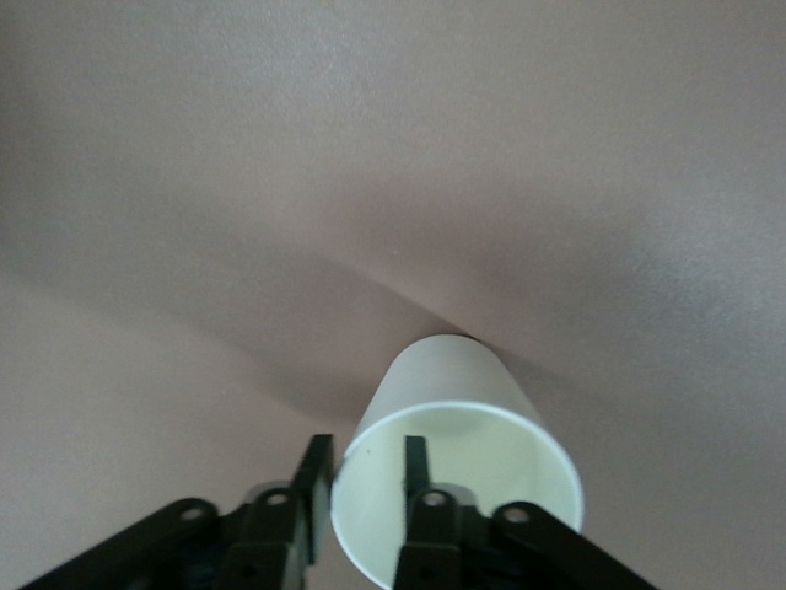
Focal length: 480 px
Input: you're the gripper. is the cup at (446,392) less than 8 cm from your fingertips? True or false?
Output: true
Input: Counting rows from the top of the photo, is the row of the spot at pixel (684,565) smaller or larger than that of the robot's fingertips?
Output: larger
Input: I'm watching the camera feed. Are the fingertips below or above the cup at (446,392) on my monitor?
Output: below
